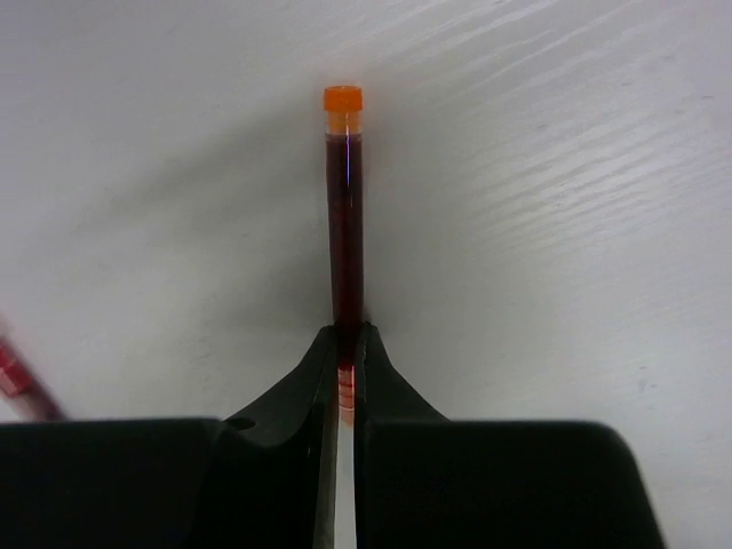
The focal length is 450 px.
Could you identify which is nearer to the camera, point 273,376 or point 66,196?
point 66,196

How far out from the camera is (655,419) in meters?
0.17

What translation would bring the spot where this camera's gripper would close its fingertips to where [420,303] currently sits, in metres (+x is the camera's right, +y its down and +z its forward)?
(0.023, -0.011, 0.002)

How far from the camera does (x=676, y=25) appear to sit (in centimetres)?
10.7

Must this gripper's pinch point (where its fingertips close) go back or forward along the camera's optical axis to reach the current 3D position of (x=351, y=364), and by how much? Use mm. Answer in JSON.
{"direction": "back", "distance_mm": 43}

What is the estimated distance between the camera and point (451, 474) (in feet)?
0.10

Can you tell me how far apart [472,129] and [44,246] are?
140mm

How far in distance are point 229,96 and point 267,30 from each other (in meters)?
0.02

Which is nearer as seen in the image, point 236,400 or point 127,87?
point 127,87

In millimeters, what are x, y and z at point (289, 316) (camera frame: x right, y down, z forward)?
(-27, 13, 156)

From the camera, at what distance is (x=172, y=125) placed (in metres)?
0.12

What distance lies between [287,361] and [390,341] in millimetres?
39

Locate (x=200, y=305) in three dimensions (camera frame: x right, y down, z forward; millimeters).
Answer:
(-58, 10, 156)

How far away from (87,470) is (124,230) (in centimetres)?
12.8

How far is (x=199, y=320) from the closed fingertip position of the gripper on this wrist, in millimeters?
55

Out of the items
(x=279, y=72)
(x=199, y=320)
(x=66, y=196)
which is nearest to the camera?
(x=279, y=72)

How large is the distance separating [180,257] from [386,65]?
87mm

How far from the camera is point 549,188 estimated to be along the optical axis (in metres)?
0.13

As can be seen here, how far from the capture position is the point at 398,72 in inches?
4.53

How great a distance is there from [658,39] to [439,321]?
0.321 feet

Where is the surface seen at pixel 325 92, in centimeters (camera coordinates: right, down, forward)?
(-1.1, -4.7, 11.4)

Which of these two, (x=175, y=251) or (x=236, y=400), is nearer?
(x=175, y=251)

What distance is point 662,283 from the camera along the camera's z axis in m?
0.14

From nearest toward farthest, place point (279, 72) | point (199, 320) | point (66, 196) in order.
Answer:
1. point (279, 72)
2. point (66, 196)
3. point (199, 320)

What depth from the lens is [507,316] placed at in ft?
0.50

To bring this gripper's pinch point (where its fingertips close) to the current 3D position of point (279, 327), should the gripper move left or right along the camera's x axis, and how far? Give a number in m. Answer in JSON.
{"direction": "left", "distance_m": 0.026}

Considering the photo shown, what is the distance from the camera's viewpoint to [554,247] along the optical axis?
13.8 centimetres
